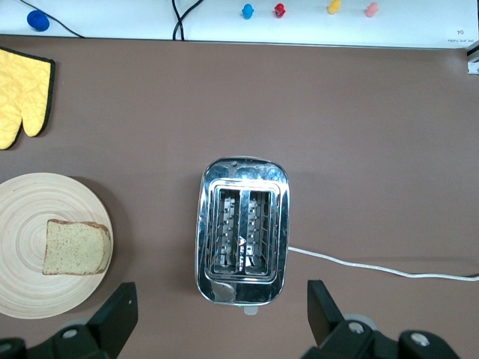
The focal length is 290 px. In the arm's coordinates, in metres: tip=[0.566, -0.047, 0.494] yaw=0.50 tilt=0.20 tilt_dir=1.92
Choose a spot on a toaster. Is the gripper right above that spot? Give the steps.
Toaster: pixel (242, 232)
Going straight down, the gripper lands at: (227, 226)
Error right in the image ≈ 0.026 m
Error up in the image ≈ -0.002 m
Image right, in the arm's axes = (cos(yaw), sin(yaw)) = (cos(0.50), sin(0.50)) = (0.878, 0.479)
Image up, in the arm's axes = (-sin(yaw), cos(yaw)) = (-0.479, 0.878)
Move = error right × image right + error up × image up = 0.026 × (0.878, 0.479) + (-0.002) × (-0.479, 0.878) = (0.024, 0.011) m
New position = tip + move = (0.566, -0.047) + (0.024, 0.011) = (0.590, -0.036) m
Distance to move = √(0.024² + 0.011²) = 0.026 m
Lined up (within 0.02 m)? 0.026 ≥ 0.02, so no
